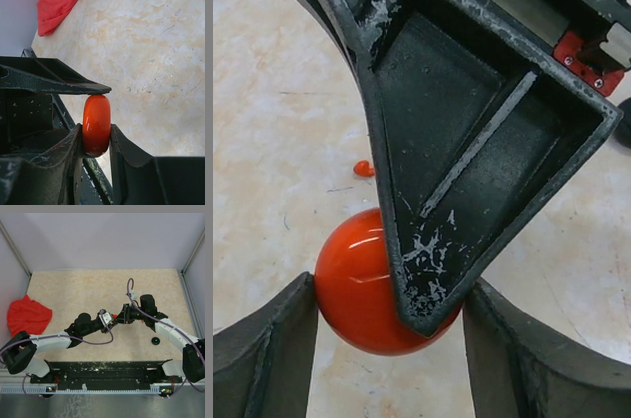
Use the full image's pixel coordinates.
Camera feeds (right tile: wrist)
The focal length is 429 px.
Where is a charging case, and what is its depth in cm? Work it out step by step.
Pixel: (357, 283)
Edges: (329, 236), (421, 349)
Span in pixels = sqrt((421 - 329)^2 + (349 - 236)^2) = 146 px
Actual span: about 4.6 cm
Distance = focal length * actual span / span in pixels = 429 * 4.6 / 146 = 13.5 cm
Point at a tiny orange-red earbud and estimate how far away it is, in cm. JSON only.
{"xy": [363, 168], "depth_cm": 37.4}
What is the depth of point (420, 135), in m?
0.114
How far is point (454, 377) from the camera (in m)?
0.276
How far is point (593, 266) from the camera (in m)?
0.292
